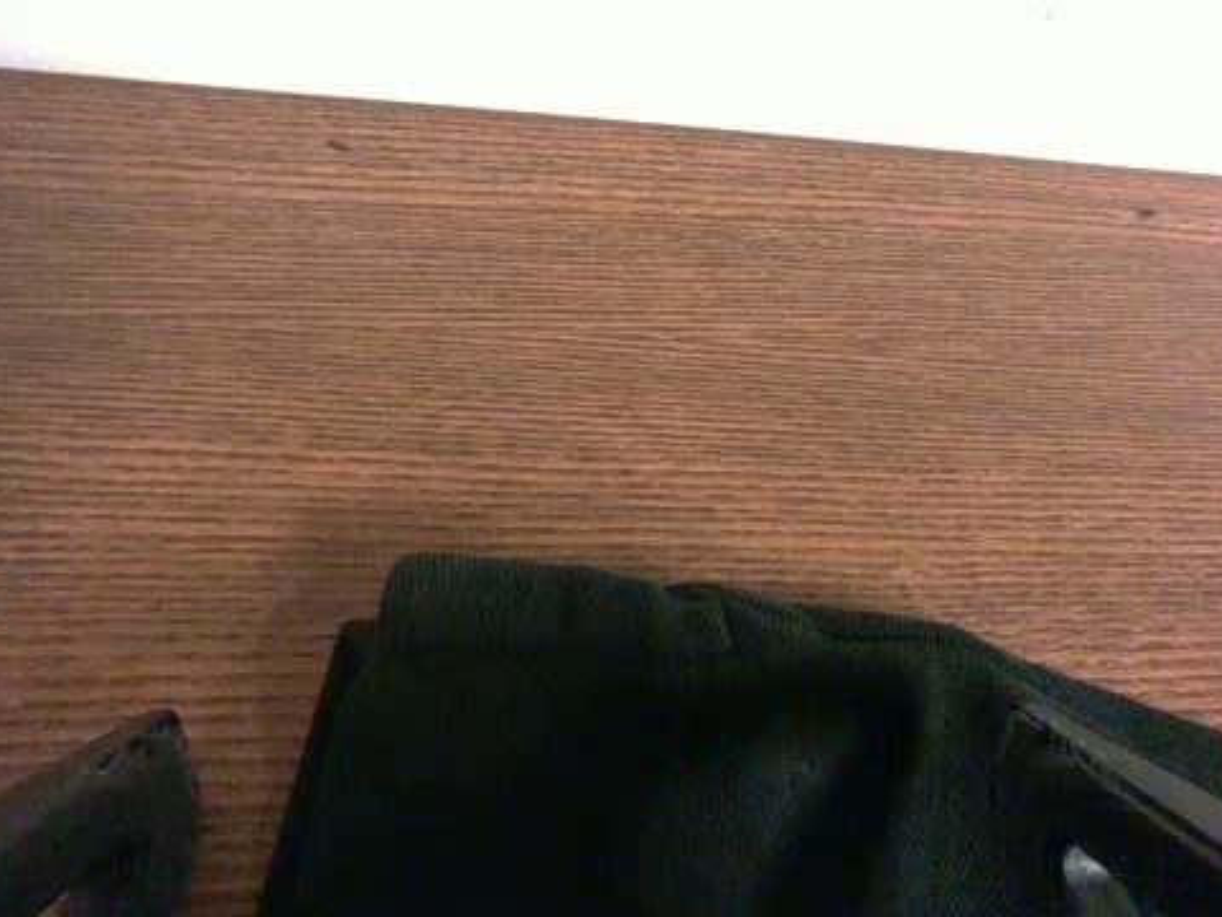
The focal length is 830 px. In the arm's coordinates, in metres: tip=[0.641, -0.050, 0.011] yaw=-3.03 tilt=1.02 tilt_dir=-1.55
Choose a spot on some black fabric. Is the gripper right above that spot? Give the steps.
Black fabric: pixel (612, 747)
Going straight down, the gripper lands at: (577, 774)
Offset right in the image ≈ 0.004 m
Offset up in the image ≈ 0.004 m
Image right, in the arm's axes = (cos(yaw), sin(yaw)) = (cos(-3.03), sin(-3.03)) = (-0.994, -0.111)
Image up, in the arm's axes = (-sin(yaw), cos(yaw)) = (0.111, -0.994)
Move = offset right * image right + offset up * image up = 0.004 * (-0.994, -0.111) + 0.004 * (0.111, -0.994) = (-0.004, -0.004) m
Goal = tip + move = (0.641, -0.050) + (-0.004, -0.004) = (0.637, -0.054) m
Distance to move = sqrt((-0.004)^2 + (-0.004)^2) = 0.006 m
Lined up (within 0.02 m)? 0.006 < 0.02, so yes
